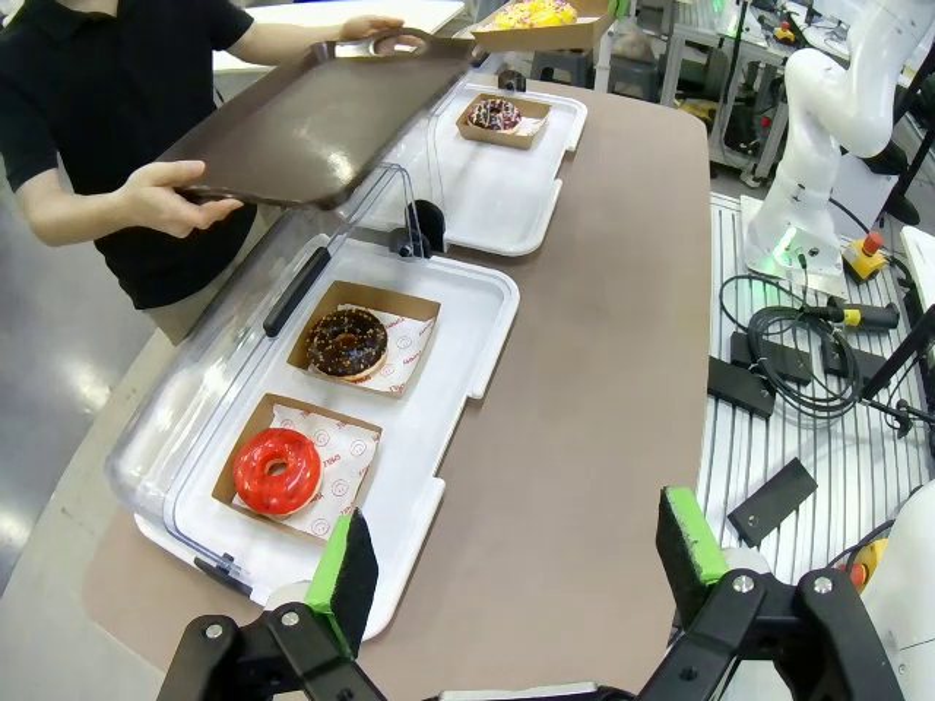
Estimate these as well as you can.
Q1. I'm curious how wide the chocolate donut at pixel <346, 341> is.
A1. 93 millimeters.

Q2. closer to camera: the red donut at pixel <279, 470> or the chocolate donut at pixel <346, 341>?
A2. The red donut.

